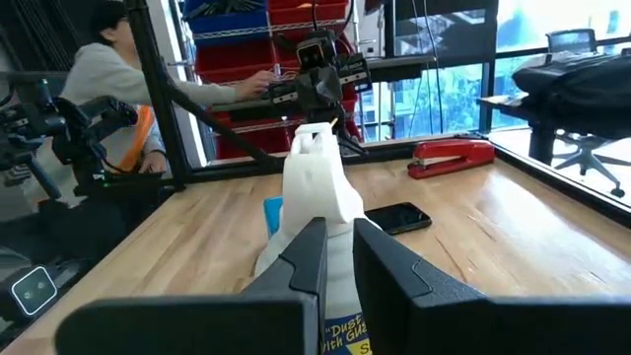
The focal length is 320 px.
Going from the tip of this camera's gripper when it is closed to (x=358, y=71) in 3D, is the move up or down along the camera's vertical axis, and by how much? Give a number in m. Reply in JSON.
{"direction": "up", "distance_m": 0.205}

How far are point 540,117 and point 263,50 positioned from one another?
134.4 cm

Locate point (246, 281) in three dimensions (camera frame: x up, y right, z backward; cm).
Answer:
(-12.6, -8.7, -39.2)

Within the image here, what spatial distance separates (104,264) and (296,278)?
0.516m

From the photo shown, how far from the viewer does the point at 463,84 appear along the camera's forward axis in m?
3.483

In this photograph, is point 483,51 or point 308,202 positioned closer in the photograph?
point 308,202

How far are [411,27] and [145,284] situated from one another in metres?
3.416

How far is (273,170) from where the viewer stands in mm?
778

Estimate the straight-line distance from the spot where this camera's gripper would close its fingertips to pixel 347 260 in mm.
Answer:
16

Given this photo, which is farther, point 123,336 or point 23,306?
point 23,306

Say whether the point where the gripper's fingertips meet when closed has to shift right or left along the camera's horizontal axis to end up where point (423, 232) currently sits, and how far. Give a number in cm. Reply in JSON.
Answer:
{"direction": "right", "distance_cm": 13.8}

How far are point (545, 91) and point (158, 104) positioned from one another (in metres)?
1.263

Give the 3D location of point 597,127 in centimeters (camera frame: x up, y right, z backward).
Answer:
(15.0, 82.6, -93.5)

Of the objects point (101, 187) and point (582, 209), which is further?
point (101, 187)

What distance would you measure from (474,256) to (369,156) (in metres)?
0.412

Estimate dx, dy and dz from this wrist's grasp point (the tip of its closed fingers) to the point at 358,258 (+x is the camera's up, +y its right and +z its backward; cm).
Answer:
(-0.5, 0.1, 1.5)

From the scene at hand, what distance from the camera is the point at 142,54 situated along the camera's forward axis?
0.657 meters

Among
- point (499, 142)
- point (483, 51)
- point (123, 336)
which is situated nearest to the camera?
point (123, 336)

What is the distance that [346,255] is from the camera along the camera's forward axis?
0.119 m

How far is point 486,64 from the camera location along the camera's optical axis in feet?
11.190

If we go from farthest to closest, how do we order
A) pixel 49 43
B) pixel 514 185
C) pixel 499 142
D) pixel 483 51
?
pixel 483 51, pixel 49 43, pixel 499 142, pixel 514 185

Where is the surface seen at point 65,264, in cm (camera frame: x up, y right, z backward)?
(-11.8, -34.7, -43.6)

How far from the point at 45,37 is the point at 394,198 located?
2769 millimetres

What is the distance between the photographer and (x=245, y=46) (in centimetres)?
174.0

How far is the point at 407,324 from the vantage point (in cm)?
6.0

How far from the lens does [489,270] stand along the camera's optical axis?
35.7 centimetres

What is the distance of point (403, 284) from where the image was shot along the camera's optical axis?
0.211 ft
